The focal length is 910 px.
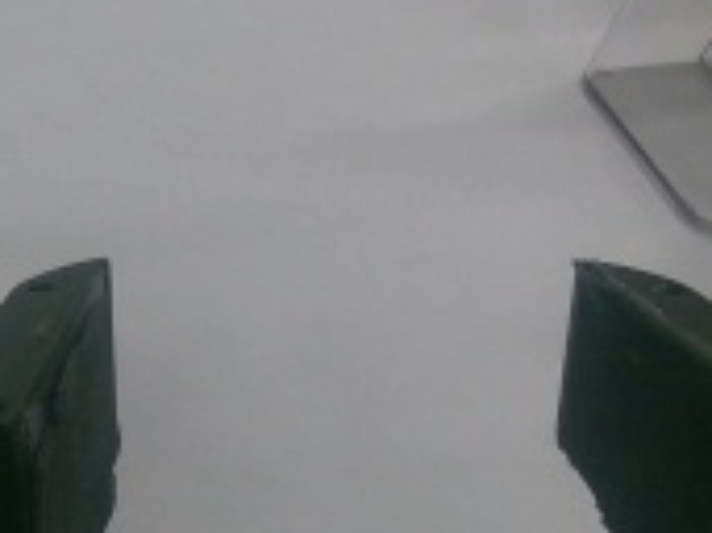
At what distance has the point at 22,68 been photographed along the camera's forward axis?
0.662 feet

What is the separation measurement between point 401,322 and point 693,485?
99 mm

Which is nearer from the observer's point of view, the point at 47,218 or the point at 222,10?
the point at 47,218

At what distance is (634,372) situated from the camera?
3.82 inches

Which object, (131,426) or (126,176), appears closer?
(131,426)

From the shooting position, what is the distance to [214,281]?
177mm

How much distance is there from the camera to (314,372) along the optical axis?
169 mm

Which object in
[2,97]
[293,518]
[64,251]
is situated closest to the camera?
[293,518]

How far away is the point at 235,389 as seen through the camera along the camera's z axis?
0.531ft

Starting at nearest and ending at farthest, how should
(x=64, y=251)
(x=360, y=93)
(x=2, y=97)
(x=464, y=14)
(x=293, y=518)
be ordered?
1. (x=293, y=518)
2. (x=64, y=251)
3. (x=2, y=97)
4. (x=360, y=93)
5. (x=464, y=14)

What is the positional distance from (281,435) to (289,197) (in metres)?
0.06

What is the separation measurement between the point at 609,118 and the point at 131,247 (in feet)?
0.44

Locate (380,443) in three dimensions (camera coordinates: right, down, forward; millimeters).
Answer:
(4, 32, 163)

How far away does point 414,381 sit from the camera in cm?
17.3

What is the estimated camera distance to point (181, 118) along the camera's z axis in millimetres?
204

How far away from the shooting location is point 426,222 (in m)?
0.20

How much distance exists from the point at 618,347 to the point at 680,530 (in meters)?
0.02

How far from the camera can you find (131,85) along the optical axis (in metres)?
0.21

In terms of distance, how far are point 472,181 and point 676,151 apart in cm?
5.7

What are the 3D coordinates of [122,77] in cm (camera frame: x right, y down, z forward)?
(-5.5, -4.4, 20.8)

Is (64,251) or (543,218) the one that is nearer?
(64,251)

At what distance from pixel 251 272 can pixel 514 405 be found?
0.187ft

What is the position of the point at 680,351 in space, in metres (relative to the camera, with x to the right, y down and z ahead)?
(0.030, 0.008, 0.089)
